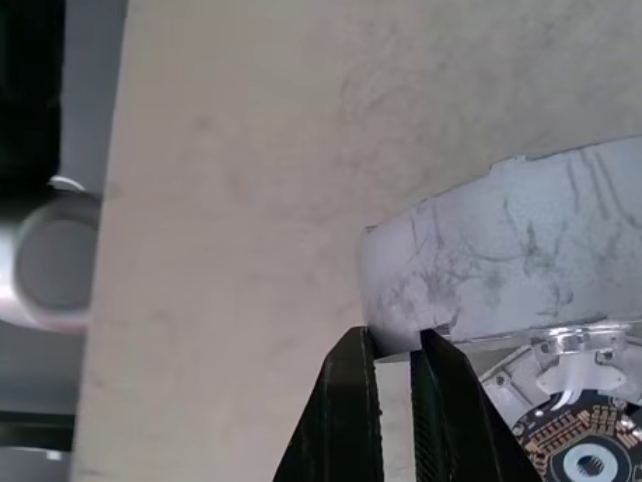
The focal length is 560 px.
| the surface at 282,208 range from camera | 197 mm. |
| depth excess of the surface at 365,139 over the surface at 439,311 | 108 mm. |
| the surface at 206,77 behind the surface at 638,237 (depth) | 128 mm. |
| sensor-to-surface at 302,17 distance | 199 mm. |
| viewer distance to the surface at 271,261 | 197 mm. |
